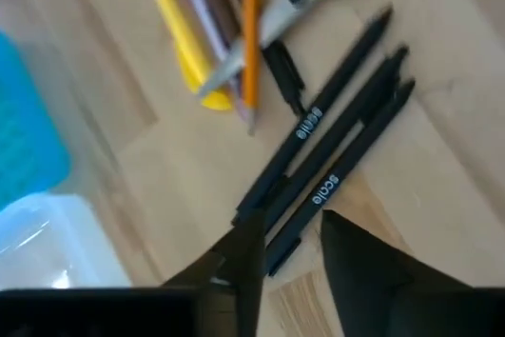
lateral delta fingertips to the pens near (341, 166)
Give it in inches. 1.1 in right
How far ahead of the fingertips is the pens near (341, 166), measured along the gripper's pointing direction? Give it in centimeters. about 5.0 cm
